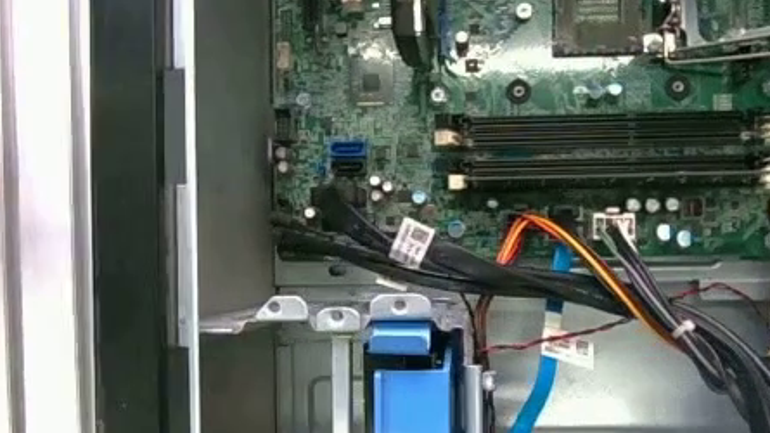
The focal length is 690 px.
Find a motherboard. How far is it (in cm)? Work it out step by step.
Pixel: (480, 33)
Endpoints: (275, 51), (746, 51)
Apparent size = 746 - 275 = 471 px
Real size ≈ 22.2 cm
Depth = focal length × real size / apparent size = 690 × 22.2 / 471 = 32.5 cm
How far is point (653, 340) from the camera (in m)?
0.343
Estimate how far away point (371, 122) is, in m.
0.335
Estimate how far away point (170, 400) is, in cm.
18.7
